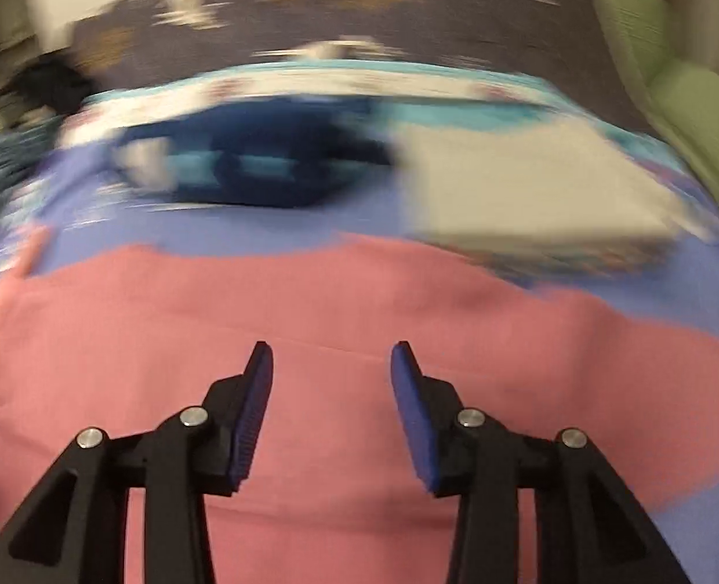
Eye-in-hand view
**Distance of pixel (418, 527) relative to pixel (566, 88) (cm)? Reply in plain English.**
The actual distance between pixel (566, 88) and pixel (418, 527) is close to 90 cm.

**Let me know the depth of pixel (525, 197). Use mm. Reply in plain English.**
From the lens, pixel (525, 197) is about 221 mm away.

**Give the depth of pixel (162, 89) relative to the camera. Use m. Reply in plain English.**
The estimated depth of pixel (162, 89) from the camera is 0.69 m.

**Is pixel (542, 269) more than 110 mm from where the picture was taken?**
Yes

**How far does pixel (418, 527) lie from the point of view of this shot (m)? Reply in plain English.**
Pixel (418, 527) has a depth from the camera of 0.13 m.

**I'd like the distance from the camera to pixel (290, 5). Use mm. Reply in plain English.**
In this image, the depth of pixel (290, 5) is roughly 727 mm.

